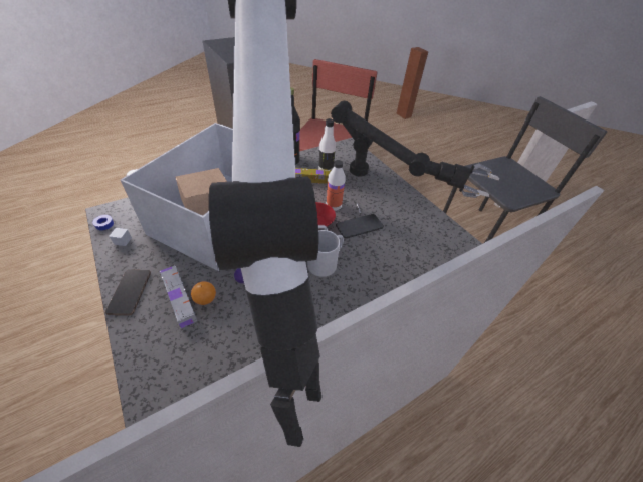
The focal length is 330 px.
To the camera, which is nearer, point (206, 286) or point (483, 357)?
point (206, 286)

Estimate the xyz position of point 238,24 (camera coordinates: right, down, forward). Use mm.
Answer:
(-112, -293, 448)

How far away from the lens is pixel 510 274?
0.866 m

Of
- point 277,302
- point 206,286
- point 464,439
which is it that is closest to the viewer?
point 277,302

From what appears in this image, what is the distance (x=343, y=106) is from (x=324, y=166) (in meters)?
0.231

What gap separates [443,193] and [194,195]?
218.1 centimetres

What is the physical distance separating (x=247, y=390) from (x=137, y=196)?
2.364ft

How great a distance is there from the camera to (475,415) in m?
1.500

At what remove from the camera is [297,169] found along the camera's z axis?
4.330 feet

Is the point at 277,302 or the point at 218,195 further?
the point at 277,302

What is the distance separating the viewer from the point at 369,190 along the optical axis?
131.7 centimetres

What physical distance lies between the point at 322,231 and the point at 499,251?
48.4cm

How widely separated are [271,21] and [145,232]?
2.812 feet

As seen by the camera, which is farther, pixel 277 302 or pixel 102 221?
pixel 102 221

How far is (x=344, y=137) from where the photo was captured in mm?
2235

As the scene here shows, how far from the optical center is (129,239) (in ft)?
3.489

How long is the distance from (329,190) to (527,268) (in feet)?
2.154

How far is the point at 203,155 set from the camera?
1180mm

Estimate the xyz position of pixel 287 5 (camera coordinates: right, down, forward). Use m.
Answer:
(-0.052, -0.363, 0.510)

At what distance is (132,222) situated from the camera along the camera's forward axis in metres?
1.123

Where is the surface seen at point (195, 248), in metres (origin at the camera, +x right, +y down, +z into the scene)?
(-0.372, 0.022, 0.976)

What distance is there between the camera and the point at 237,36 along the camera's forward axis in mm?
442

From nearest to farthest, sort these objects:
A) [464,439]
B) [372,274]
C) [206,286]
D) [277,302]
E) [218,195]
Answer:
1. [218,195]
2. [277,302]
3. [206,286]
4. [372,274]
5. [464,439]
